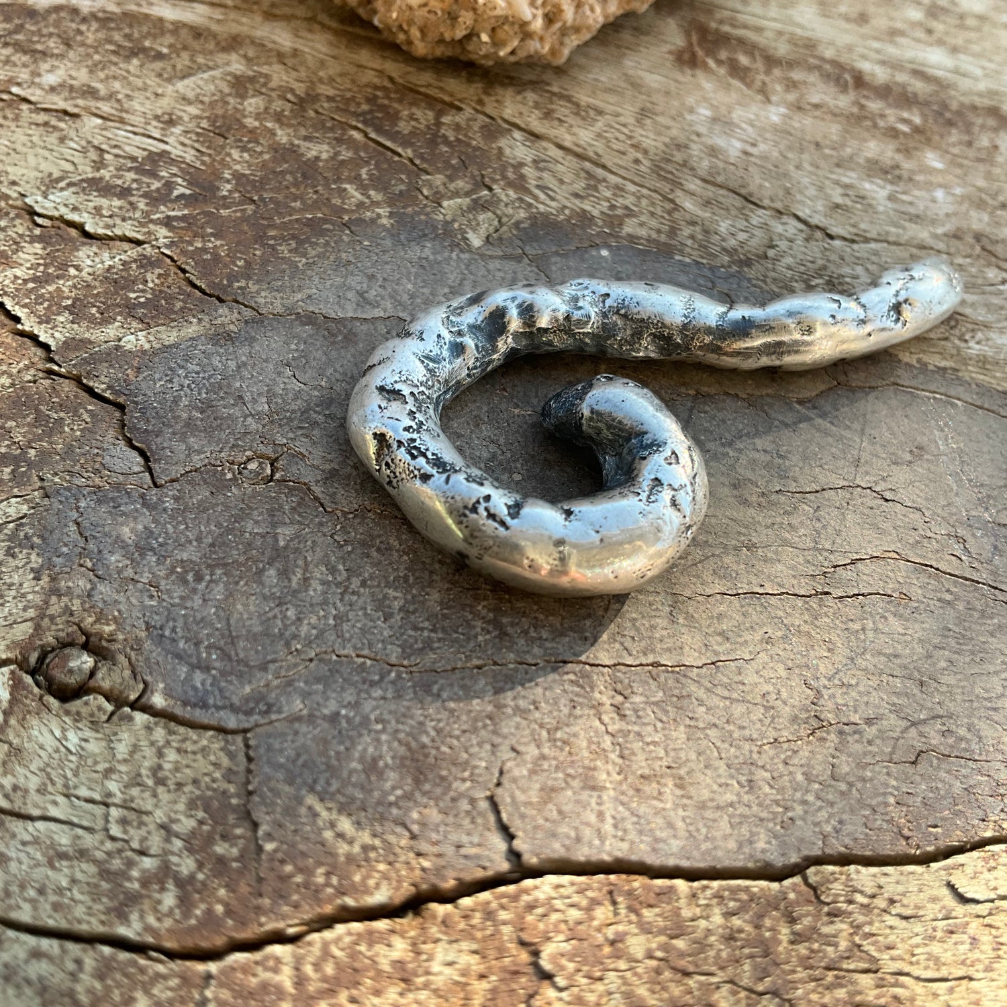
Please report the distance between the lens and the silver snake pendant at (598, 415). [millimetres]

It's about 102 mm away.

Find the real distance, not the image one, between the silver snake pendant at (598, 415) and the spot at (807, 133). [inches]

About 1.9 in.

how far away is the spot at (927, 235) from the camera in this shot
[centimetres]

About 12.9 cm from the camera.

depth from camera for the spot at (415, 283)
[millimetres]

Approximately 115 mm.

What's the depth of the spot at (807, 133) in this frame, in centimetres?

13.4 cm, roughly.

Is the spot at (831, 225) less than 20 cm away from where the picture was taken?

yep

